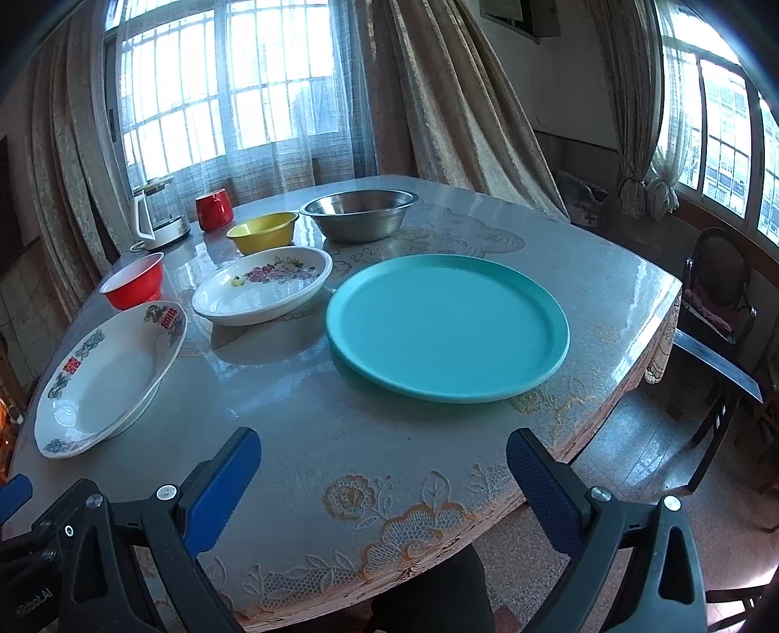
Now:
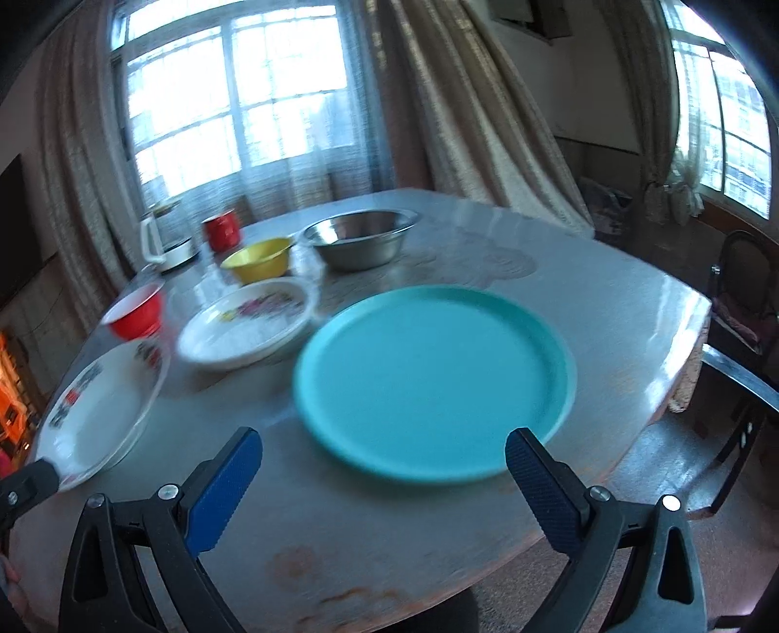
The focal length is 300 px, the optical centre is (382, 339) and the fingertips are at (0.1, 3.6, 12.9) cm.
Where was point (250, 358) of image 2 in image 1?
[270, 314]
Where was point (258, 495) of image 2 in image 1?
[292, 439]
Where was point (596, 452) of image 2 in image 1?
[594, 384]
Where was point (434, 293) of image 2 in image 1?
[442, 260]
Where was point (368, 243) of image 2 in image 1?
[372, 216]
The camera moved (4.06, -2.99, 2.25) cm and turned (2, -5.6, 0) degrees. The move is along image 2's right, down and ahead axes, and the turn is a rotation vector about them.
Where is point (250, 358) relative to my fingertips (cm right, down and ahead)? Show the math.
In image 1: (270, 314)
Lens distortion: too large to triangulate
Depth ≈ 23.2 cm
Right of the camera ≈ -11.1 cm
Down from the camera ≈ 1.6 cm
From the fingertips = (right, down, depth) - fingertips = (-11.1, 1.6, 23.2) - (0.1, 3.6, 12.9) = (-11.2, -2.0, 10.3) cm
Between the fingers? no
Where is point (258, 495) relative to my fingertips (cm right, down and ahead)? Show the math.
In image 1: (292, 439)
Lens distortion: too large to triangulate
Depth ≈ 14.8 cm
Right of the camera ≈ -7.3 cm
Down from the camera ≈ 9.2 cm
From the fingertips = (right, down, depth) - fingertips = (-7.3, 9.2, 14.8) - (0.1, 3.6, 12.9) = (-7.4, 5.6, 1.9) cm
Between the fingers? no
